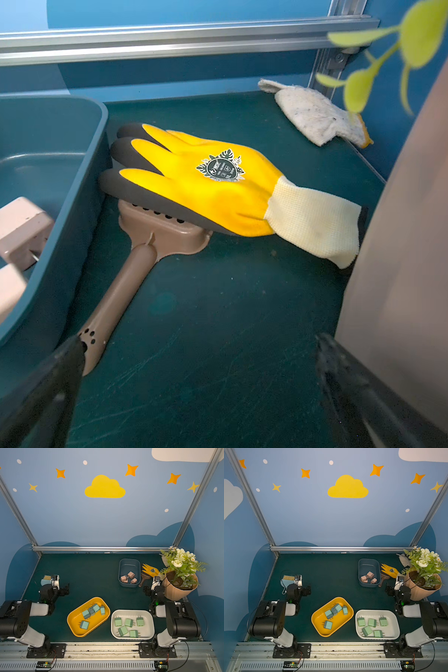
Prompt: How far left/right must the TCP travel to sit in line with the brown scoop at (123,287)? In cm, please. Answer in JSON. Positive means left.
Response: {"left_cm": 5.4}

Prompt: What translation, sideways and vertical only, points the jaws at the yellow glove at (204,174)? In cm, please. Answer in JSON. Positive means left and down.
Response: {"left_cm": -0.7, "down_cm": -1.8}

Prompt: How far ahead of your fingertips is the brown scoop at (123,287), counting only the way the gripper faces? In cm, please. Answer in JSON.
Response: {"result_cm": 8.0}

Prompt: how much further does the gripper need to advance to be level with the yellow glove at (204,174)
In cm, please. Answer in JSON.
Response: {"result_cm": 14.8}

